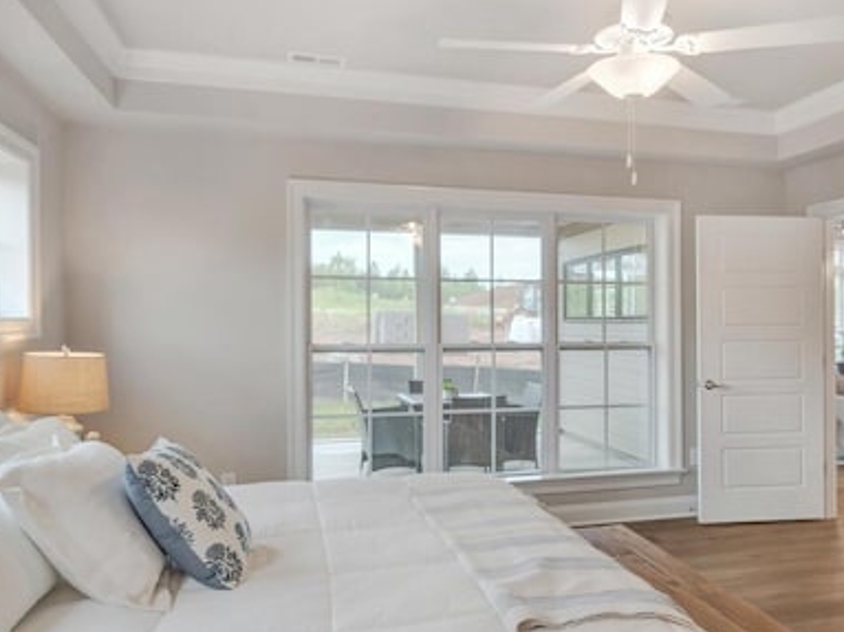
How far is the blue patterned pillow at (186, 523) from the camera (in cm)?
173.4
